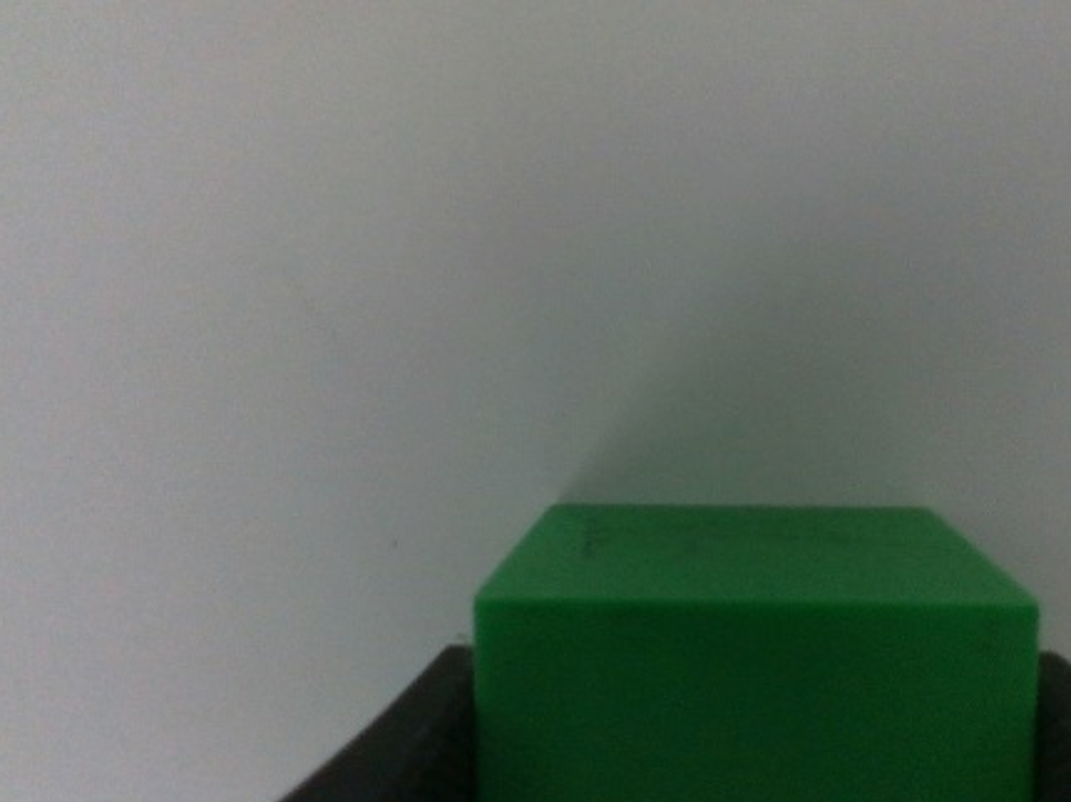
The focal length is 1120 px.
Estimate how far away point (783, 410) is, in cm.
14.5
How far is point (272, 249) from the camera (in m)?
0.145
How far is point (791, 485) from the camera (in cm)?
14.6
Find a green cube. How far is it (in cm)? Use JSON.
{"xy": [759, 666], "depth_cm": 10.4}
